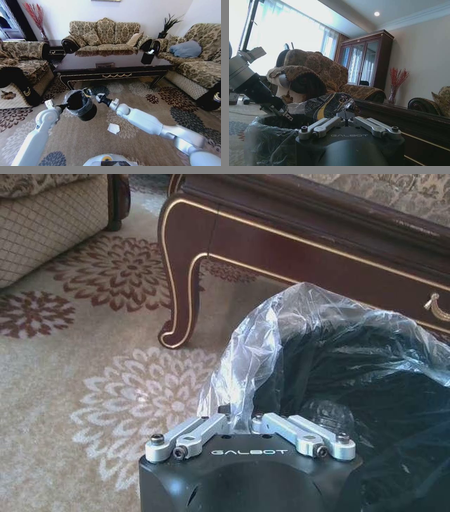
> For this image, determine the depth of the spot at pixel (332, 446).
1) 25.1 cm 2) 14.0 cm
2
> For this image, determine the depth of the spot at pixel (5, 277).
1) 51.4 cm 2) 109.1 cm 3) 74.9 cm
3
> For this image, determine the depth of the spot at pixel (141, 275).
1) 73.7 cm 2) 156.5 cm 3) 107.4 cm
3
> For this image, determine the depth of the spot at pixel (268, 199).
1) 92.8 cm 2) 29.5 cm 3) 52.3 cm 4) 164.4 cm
3
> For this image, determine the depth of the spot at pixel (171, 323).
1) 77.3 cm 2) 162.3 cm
1
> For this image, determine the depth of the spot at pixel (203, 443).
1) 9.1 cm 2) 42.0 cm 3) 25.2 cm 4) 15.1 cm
4
